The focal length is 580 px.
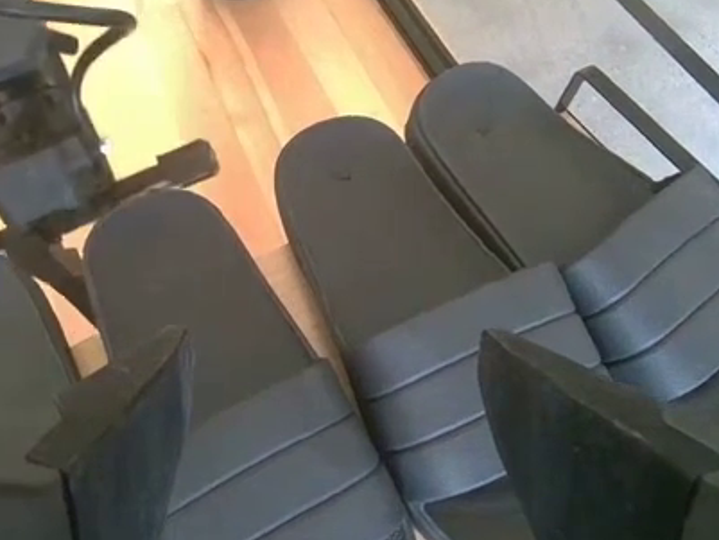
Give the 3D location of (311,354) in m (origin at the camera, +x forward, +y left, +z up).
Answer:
(0.244, 0.021, -0.036)

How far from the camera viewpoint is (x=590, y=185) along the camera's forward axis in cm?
29.9

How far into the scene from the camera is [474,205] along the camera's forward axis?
289 mm

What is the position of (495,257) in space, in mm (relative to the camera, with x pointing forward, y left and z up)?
(275, -61, 6)

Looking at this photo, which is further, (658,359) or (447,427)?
(658,359)

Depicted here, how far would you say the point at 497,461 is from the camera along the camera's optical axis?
0.715 feet

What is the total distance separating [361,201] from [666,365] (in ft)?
0.478

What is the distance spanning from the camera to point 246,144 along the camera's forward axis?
1.669ft

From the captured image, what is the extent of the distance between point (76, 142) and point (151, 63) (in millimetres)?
311

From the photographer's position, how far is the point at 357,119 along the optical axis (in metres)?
0.303

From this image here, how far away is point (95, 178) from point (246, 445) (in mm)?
178

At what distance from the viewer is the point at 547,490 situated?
0.087m

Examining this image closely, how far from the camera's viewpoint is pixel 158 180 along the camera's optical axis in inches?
13.26

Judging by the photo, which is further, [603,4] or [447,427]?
[603,4]

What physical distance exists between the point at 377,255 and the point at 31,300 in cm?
16.0

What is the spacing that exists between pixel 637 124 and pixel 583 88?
4.3 centimetres

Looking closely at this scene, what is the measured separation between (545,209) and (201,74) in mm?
385

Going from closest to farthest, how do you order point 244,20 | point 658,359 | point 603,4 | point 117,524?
point 117,524, point 658,359, point 244,20, point 603,4

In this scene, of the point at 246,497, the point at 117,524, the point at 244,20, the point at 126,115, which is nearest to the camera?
the point at 117,524

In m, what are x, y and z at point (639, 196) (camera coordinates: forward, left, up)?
(0.294, -0.131, 0.035)

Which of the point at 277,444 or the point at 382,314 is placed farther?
the point at 382,314

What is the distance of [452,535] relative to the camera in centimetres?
22.3

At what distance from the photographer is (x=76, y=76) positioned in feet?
1.031
